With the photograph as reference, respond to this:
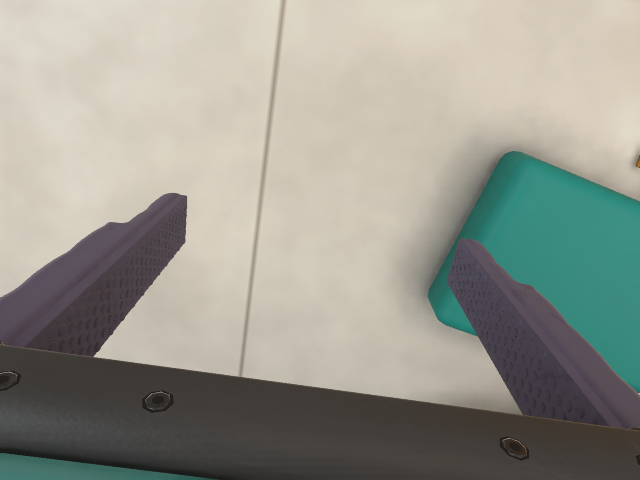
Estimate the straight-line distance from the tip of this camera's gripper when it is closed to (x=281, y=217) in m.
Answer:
0.173

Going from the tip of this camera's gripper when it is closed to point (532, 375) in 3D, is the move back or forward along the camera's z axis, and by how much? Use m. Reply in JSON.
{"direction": "back", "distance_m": 0.079}

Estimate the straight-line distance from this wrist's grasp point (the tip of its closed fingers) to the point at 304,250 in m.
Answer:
0.181

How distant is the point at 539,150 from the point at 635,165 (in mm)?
80

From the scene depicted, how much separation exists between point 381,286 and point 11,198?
13.10 inches

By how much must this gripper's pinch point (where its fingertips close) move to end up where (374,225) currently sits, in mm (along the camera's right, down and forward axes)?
(47, -13, 170)

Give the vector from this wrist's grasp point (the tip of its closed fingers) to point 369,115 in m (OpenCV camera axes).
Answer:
(0.039, -0.099, 0.136)

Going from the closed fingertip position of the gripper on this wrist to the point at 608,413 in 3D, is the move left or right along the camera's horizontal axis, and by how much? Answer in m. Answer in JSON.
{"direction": "right", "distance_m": 0.067}

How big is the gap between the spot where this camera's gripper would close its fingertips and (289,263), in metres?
0.188

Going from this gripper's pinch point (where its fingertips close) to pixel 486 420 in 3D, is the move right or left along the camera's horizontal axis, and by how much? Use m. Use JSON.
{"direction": "right", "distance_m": 0.029}

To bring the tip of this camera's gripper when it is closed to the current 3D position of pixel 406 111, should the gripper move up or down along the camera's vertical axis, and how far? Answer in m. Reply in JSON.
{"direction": "up", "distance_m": 0.102}

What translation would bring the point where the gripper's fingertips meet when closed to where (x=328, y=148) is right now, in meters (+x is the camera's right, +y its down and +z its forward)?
(0.006, -0.075, 0.146)

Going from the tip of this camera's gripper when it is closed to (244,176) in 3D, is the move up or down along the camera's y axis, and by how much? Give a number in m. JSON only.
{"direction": "up", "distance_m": 0.053}

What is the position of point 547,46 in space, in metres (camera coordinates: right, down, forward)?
(0.170, -0.145, 0.324)

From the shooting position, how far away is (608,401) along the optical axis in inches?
4.12

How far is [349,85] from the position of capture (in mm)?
336

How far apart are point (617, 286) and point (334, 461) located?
1.185 ft

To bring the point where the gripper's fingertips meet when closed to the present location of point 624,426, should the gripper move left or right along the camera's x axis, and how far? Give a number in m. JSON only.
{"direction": "right", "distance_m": 0.068}

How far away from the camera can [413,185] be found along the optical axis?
1.197 ft

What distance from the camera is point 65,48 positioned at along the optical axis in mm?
328
